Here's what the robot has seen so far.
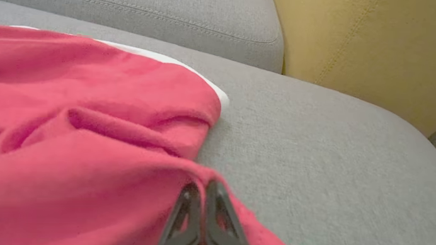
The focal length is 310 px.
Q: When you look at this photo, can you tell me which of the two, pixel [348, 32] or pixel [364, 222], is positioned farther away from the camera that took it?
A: pixel [348, 32]
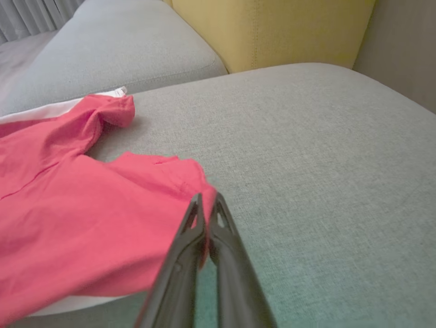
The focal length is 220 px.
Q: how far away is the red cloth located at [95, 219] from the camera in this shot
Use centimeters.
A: 14.4
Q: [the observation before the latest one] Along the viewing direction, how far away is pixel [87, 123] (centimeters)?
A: 16.9
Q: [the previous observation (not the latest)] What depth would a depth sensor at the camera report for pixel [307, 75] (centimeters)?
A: 55.0
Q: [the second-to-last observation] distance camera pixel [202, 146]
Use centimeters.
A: 24.4
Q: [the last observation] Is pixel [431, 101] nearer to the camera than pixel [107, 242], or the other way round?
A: pixel [107, 242]
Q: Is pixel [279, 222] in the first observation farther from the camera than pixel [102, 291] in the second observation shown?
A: yes
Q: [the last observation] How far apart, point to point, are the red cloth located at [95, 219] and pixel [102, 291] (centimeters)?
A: 4.7
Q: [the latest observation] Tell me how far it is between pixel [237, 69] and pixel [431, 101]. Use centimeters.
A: 41.4
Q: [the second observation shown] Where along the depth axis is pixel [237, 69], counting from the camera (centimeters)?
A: 57.3
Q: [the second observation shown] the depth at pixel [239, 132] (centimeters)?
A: 25.7
